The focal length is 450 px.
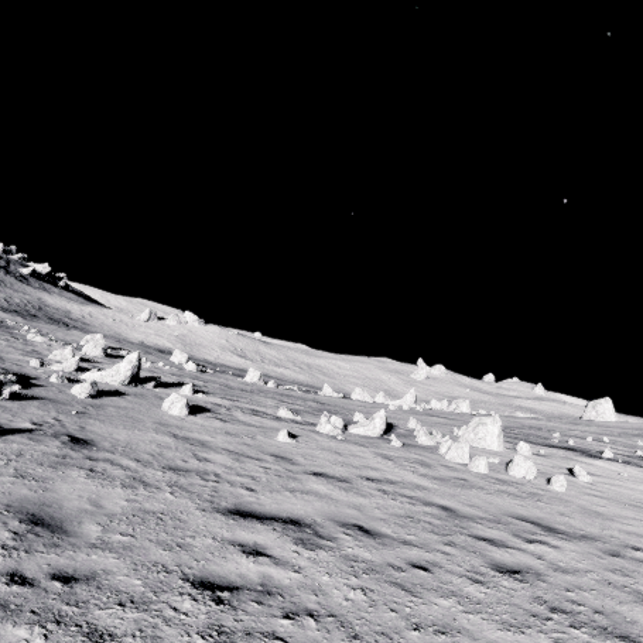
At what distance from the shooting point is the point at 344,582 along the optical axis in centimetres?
556

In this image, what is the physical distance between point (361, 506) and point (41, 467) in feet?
17.1

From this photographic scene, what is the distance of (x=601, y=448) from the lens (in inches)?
781

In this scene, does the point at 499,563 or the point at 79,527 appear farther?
the point at 499,563

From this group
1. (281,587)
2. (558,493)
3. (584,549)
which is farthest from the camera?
(558,493)

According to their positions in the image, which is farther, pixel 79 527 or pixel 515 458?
pixel 515 458

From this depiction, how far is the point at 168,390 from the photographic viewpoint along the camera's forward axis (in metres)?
20.1

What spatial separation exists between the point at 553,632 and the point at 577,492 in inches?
320

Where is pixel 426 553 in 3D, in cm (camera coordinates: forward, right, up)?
(677, 158, -337)

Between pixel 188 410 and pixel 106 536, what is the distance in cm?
898

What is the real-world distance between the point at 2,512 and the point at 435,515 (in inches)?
259

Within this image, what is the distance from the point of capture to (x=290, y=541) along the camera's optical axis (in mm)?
6472

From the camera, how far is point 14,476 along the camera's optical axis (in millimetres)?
7149

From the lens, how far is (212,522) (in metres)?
6.74

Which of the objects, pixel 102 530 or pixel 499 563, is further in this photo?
pixel 499 563

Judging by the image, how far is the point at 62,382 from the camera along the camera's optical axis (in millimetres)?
16452

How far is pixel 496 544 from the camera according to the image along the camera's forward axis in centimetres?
753

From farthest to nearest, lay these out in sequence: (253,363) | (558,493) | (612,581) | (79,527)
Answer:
(253,363) > (558,493) > (612,581) > (79,527)

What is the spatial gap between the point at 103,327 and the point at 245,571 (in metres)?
72.2

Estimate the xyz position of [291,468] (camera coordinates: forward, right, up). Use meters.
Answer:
(10.29, -0.57, -3.18)

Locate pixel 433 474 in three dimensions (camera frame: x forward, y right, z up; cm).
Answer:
(1176, 295, -392)

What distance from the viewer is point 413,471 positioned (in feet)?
38.6

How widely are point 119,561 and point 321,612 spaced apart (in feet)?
7.19
